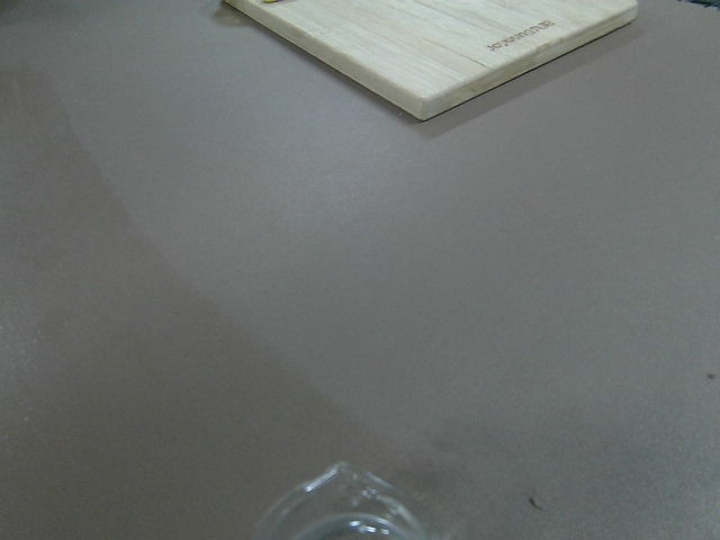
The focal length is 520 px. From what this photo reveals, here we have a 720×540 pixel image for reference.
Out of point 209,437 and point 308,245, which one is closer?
point 209,437

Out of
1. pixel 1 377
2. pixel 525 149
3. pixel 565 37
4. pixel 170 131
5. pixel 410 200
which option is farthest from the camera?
pixel 565 37

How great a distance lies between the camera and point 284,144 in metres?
0.354

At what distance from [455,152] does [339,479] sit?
0.219m

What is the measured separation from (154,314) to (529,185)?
221mm

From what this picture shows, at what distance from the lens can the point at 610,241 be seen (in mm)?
273

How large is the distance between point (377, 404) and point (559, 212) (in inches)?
6.10

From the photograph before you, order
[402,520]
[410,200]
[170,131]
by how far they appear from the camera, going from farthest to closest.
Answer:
[170,131] > [410,200] > [402,520]

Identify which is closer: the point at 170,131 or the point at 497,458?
the point at 497,458

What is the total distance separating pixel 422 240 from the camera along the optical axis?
28.2 centimetres

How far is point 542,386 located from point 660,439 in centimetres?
4.6

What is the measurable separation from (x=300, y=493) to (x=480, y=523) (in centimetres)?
6.6

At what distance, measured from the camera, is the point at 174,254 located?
0.942 feet

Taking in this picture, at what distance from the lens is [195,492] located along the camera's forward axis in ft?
0.647

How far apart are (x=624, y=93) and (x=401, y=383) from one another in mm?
285

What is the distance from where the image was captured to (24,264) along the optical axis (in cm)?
28.9

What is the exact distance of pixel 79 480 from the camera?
203 millimetres

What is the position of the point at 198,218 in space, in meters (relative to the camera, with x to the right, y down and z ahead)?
(-0.096, -0.029, 0.307)

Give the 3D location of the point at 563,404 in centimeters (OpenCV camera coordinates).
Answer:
(8.2, 5.6, 21.2)

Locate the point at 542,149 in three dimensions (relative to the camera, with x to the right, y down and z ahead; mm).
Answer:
(116, -76, 332)

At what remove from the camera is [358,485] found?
0.639ft

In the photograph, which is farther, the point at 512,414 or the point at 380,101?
the point at 380,101

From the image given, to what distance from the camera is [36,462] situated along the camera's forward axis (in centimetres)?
20.9
